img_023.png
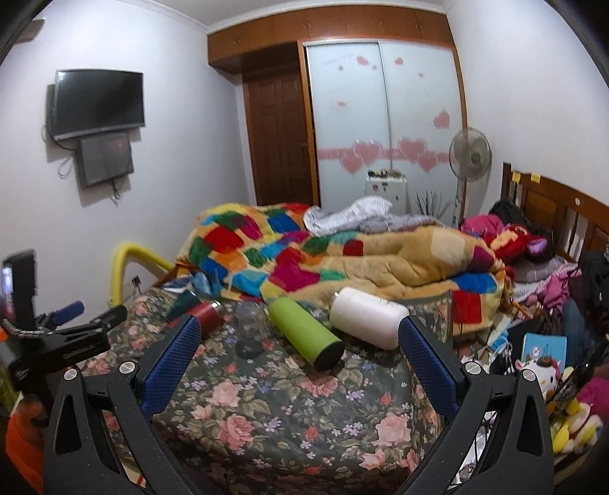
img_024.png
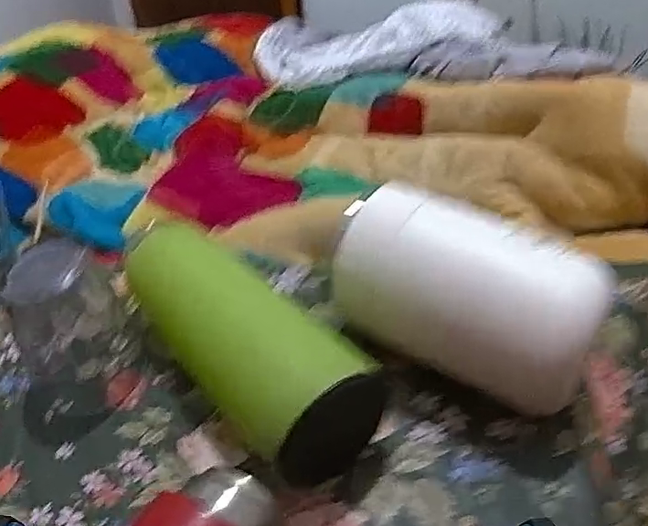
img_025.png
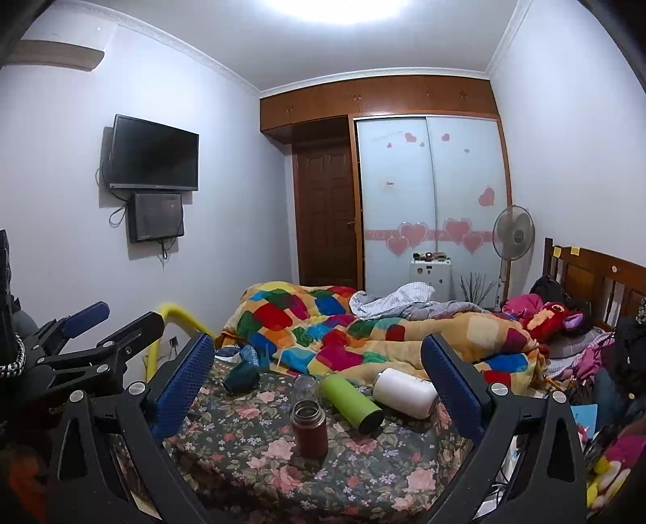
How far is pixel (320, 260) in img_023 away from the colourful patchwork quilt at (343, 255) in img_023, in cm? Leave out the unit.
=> 10.2
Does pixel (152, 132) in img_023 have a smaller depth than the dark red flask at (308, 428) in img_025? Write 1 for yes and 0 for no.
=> 0
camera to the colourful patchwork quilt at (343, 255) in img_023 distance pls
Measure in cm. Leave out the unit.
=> 90.6
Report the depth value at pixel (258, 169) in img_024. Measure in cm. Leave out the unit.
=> 68.6
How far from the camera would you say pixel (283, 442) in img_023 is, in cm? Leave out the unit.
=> 25.6
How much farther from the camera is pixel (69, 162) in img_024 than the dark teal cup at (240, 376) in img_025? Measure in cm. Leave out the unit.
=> 12.7
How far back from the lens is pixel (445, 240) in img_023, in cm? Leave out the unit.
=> 66.0
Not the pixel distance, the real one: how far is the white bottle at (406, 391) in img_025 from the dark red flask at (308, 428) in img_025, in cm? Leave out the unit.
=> 21.8
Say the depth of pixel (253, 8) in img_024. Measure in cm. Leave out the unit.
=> 259.9
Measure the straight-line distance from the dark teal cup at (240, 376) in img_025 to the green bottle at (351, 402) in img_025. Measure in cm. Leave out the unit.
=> 28.8
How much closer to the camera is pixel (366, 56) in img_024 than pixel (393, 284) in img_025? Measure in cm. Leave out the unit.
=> 145.9
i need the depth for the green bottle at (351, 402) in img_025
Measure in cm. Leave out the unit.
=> 45.4
